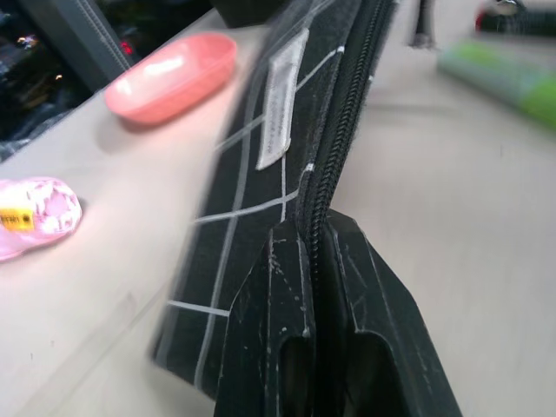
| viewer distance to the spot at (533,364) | 4.4 inches |
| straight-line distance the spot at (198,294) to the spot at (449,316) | 3.8 inches |
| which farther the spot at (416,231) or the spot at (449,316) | the spot at (416,231) |
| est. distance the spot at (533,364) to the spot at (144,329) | 6.7 inches |
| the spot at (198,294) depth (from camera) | 5.4 inches |
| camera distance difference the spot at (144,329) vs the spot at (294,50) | 1.5 inches |
